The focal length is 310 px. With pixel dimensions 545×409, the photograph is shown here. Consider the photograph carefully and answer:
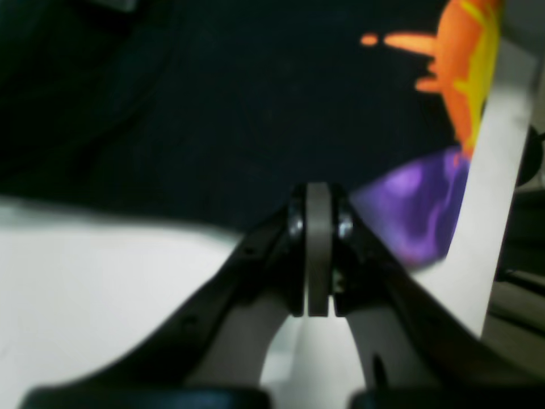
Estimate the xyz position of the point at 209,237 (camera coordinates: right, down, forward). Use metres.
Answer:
(-0.033, 0.018, 0.175)

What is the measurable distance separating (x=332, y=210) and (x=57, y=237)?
15.6 centimetres

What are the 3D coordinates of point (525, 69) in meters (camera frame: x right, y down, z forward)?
(0.155, -0.083, 0.169)

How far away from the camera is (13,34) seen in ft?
0.534

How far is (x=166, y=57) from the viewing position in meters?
0.176

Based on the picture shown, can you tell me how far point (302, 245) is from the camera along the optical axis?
95 millimetres

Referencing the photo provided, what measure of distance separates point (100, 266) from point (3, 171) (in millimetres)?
67

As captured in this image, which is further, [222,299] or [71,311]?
[71,311]

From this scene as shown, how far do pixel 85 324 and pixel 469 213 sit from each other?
22.4 cm

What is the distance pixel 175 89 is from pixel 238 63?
0.122ft

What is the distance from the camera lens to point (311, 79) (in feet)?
0.563

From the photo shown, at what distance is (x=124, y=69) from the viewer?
0.174 metres

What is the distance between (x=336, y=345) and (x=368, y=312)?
0.341ft

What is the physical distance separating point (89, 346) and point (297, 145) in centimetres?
15.6

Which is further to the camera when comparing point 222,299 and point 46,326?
point 46,326

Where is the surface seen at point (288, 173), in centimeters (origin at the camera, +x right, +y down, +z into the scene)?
(1.0, -1.7, 17.5)

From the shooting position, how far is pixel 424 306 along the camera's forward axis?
0.062 metres

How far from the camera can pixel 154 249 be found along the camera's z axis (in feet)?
0.580

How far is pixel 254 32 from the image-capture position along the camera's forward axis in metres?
0.174

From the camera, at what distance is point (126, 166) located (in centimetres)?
17.7

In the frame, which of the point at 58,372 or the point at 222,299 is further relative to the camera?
the point at 58,372
